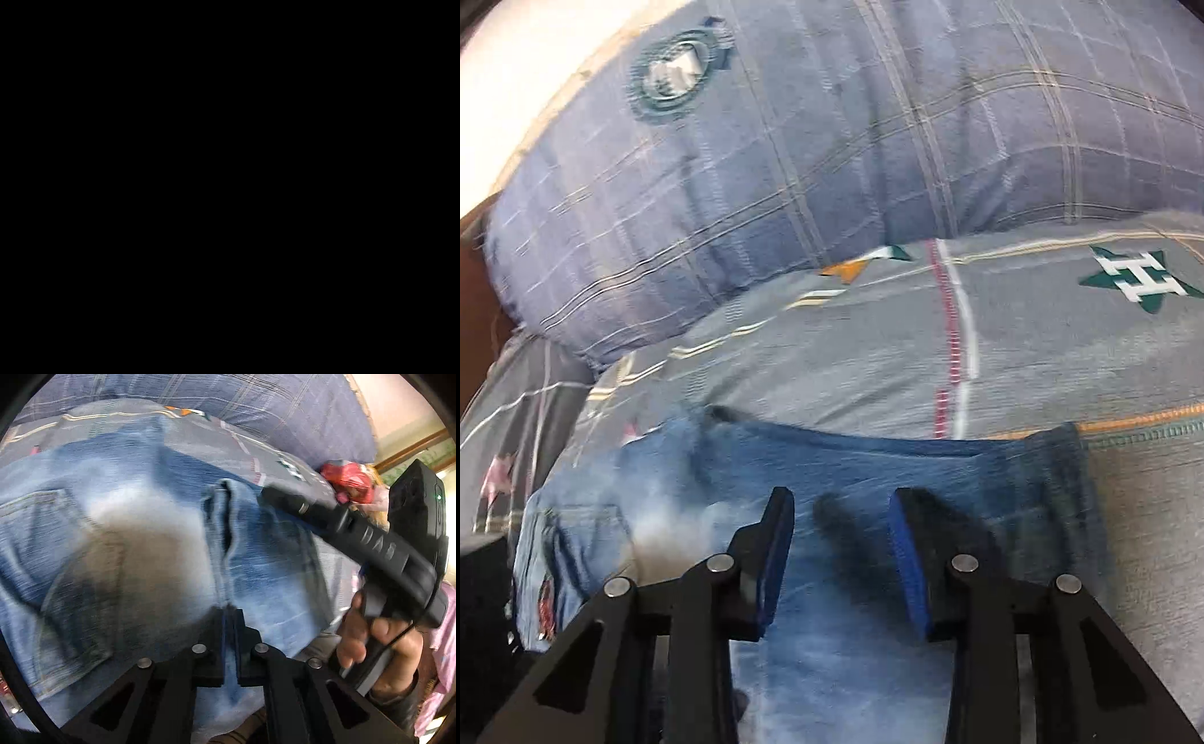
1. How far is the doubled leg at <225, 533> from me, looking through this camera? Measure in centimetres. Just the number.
14.2
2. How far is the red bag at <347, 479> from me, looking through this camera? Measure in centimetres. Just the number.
49.9
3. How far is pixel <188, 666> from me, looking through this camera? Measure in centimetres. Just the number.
6.8
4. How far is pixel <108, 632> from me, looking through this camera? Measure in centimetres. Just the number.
7.6
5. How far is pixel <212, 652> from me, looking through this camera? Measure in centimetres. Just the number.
8.0
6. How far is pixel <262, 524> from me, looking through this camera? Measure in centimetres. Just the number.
17.1
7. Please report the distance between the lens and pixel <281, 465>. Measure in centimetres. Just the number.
30.6
